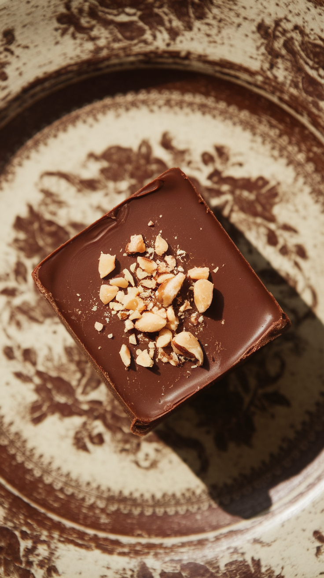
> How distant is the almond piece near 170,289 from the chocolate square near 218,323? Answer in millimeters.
Straight line: 14 millimeters.
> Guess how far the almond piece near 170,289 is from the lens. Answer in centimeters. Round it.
10 centimeters, roughly.
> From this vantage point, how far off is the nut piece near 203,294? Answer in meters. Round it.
Close to 0.11 meters.
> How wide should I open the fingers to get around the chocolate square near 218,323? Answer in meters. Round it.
I'd estimate 0.04 meters.
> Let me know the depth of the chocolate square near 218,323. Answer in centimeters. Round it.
Somewhere near 11 centimeters.
